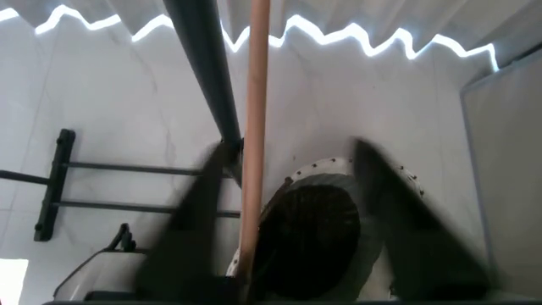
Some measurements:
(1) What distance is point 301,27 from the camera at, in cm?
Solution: 113.1
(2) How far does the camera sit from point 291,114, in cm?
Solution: 109.0
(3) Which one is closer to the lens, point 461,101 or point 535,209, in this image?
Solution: point 535,209
